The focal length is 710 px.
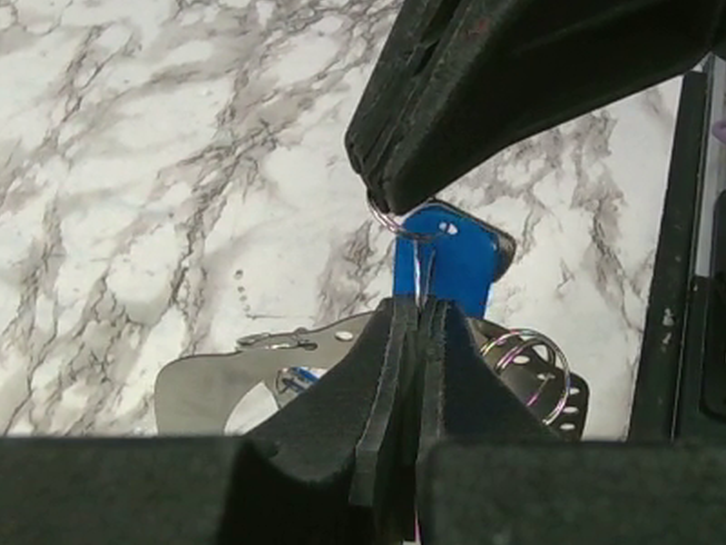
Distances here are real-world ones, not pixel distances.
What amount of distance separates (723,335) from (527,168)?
0.644 feet

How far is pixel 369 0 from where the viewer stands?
69.0cm

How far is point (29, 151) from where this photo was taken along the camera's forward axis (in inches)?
22.37

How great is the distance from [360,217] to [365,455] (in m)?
0.457

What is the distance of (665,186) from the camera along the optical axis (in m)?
0.546

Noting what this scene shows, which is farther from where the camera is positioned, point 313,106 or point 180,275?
point 313,106

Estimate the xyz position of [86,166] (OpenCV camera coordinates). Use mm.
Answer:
(-206, -81, 559)

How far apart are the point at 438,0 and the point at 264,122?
477mm

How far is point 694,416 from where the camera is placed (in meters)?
0.433

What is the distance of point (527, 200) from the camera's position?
1.763ft

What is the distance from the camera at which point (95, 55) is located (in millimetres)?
637

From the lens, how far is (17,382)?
45.5 centimetres

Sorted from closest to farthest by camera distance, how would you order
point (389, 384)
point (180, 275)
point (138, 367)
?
point (389, 384) < point (138, 367) < point (180, 275)

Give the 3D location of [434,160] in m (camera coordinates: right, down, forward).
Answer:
(0.014, -0.022, 0.137)

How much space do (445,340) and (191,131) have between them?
0.502m

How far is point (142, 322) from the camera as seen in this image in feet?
1.570

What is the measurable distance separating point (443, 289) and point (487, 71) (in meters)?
0.049

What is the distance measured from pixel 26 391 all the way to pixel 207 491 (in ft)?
1.506

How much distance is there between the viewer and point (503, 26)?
11.9cm

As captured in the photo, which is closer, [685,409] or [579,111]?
[579,111]

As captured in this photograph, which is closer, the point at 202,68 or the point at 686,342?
the point at 686,342

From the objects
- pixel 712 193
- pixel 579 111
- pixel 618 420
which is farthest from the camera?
pixel 712 193

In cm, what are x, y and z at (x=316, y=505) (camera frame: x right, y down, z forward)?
(-0.3, 1.5, 4.9)
